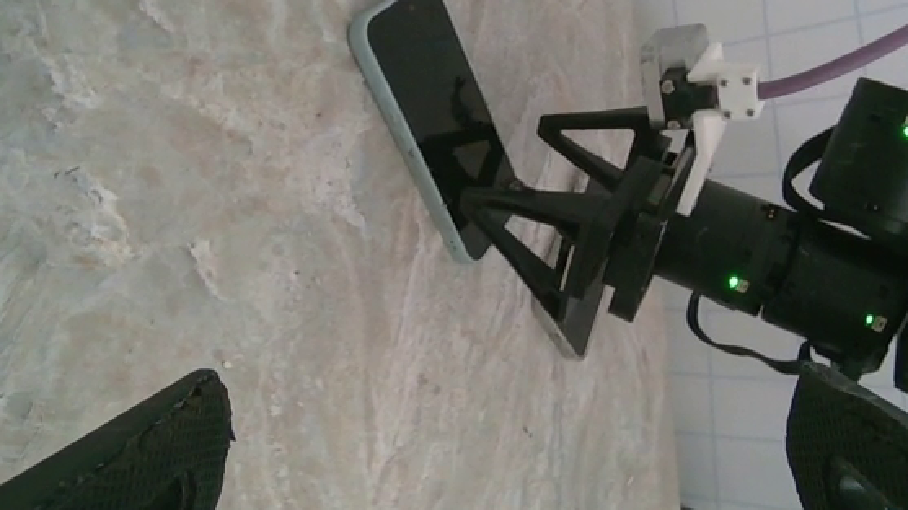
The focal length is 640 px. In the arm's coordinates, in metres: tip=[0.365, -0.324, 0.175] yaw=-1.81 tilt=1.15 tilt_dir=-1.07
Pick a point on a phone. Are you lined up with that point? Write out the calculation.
Phone: pixel (406, 44)
Where the gripper would land, going straight down: (13, 358)
Offset right in the picture: about 0.147 m
Offset up in the picture: about 0.143 m
Picture right, in the arm's axes = (cos(yaw), sin(yaw)) = (cos(-1.81), sin(-1.81)) = (-0.237, -0.972)
Picture up, in the arm's axes = (-sin(yaw), cos(yaw)) = (0.972, -0.237)
Move = offset right * picture right + offset up * picture up = 0.147 * (-0.237, -0.972) + 0.143 * (0.972, -0.237) = (0.104, -0.177) m
Target = tip + move = (0.365, -0.324) + (0.104, -0.177) = (0.469, -0.501) m
Distance to move = sqrt(0.104^2 + (-0.177)^2) = 0.205 m
Lined up (within 0.02 m)? 0.205 >= 0.02, so no
